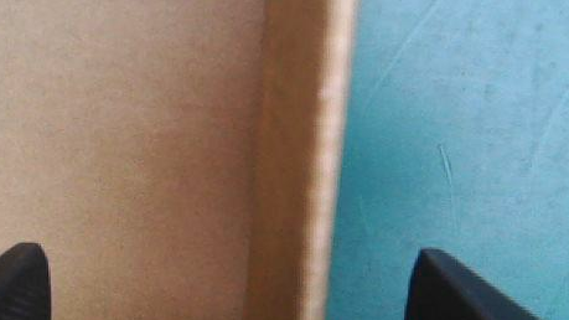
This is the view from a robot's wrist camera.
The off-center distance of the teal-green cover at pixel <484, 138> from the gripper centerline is 7.1 cm to the right.
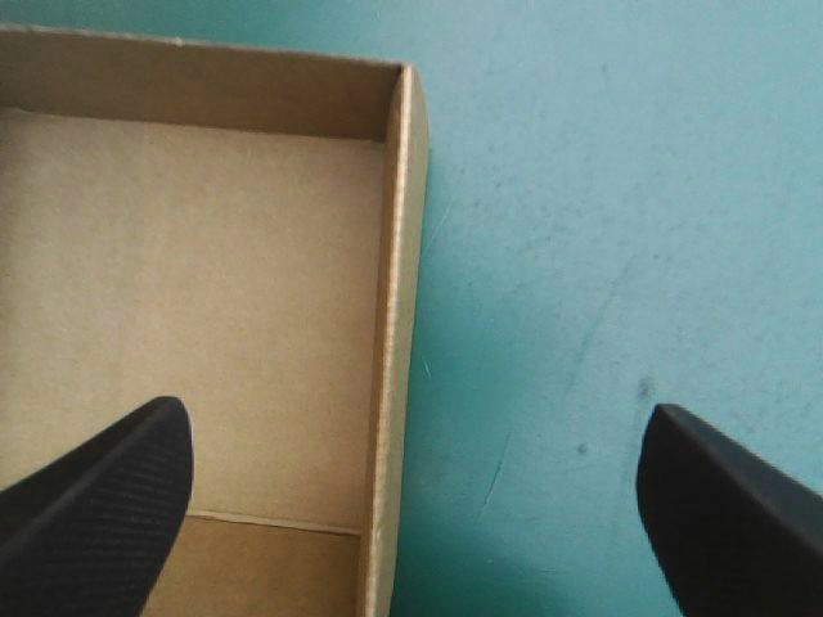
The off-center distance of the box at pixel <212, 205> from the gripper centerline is 9.1 cm to the left.
